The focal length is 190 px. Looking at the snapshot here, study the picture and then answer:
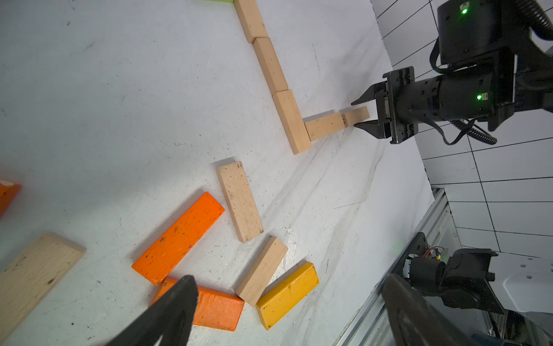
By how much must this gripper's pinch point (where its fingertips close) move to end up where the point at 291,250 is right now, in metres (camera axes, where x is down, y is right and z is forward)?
(0.053, 0.010, 0.181)

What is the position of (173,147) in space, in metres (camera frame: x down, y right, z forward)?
(-0.026, -0.122, 0.213)

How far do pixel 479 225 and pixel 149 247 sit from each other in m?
0.773

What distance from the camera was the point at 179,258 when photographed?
19.2cm

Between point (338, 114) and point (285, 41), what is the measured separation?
0.470 ft

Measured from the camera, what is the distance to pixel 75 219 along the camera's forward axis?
0.166 metres

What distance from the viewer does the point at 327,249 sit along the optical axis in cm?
31.2

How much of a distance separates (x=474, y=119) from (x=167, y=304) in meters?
0.327

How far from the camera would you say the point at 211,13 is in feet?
0.834

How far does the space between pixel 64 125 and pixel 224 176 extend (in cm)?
14.2

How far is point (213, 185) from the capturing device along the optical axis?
231 millimetres

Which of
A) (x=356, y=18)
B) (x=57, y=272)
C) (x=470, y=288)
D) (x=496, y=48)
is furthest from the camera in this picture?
(x=356, y=18)

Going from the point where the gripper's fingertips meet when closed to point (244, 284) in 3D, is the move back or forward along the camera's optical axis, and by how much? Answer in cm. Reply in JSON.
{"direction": "forward", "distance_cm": 13.0}

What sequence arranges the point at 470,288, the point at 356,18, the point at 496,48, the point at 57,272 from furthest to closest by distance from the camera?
the point at 356,18, the point at 470,288, the point at 496,48, the point at 57,272

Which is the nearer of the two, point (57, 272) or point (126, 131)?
point (57, 272)

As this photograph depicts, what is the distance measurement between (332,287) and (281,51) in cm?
36.2

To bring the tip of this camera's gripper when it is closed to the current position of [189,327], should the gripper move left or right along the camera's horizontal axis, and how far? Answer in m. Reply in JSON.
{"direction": "left", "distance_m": 0.044}

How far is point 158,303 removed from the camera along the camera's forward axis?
75 millimetres

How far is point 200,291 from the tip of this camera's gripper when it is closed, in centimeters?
14.8

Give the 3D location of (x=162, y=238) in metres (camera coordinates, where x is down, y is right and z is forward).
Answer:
(0.059, -0.117, 0.186)

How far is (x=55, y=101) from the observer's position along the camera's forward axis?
16.8 centimetres

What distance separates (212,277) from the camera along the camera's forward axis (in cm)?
21.8

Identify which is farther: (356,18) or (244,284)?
(356,18)

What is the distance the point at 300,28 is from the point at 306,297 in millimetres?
410

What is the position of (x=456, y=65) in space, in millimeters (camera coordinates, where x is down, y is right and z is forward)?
(-113, 190, 214)

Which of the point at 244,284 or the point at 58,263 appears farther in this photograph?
the point at 244,284

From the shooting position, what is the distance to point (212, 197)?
0.707 ft
